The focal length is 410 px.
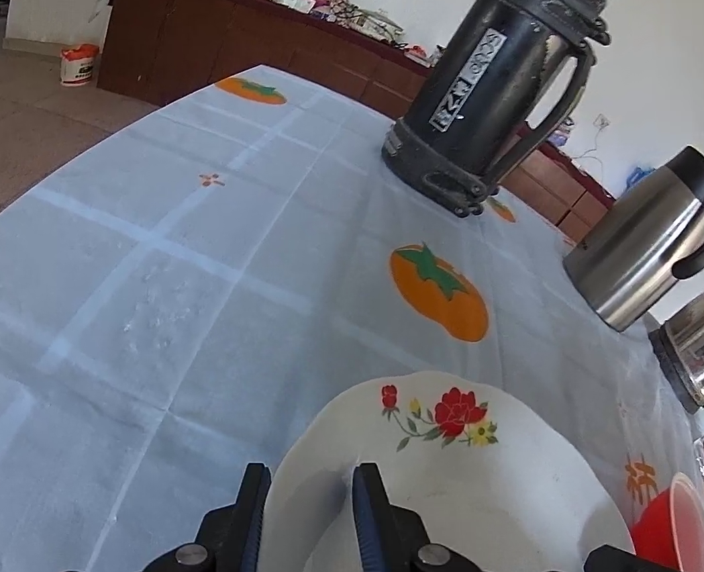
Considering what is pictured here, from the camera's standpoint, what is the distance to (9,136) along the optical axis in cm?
145.3

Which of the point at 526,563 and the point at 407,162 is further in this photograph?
the point at 407,162

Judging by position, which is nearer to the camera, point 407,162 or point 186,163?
point 186,163

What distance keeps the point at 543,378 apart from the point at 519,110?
0.828 ft

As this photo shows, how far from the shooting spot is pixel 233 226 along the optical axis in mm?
250

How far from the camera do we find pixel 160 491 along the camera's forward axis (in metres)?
0.126

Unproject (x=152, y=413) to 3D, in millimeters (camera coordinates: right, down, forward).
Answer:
(-80, 49, 146)

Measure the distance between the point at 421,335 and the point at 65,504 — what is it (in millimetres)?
213

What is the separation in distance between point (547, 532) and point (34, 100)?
2.829 m

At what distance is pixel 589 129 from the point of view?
205.4 centimetres

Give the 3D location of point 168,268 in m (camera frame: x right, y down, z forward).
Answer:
(-0.096, -0.012, 0.203)

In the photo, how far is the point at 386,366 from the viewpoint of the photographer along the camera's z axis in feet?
0.730

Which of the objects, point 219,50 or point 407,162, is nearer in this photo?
point 407,162

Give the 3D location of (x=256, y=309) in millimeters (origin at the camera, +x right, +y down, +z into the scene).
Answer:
(-49, 11, 210)

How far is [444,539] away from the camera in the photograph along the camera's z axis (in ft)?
0.453

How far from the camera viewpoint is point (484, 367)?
10.44 inches

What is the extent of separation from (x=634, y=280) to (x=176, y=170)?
19.78 inches

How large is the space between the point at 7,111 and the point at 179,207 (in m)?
2.488

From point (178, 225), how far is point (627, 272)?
48.5 centimetres

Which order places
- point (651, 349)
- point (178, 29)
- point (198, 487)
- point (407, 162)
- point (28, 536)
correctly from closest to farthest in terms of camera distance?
point (28, 536)
point (198, 487)
point (407, 162)
point (651, 349)
point (178, 29)

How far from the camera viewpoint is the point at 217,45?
1863 mm

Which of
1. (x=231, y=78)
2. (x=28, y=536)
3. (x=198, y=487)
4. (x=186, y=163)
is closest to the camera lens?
(x=28, y=536)

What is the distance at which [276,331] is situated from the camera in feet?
0.673
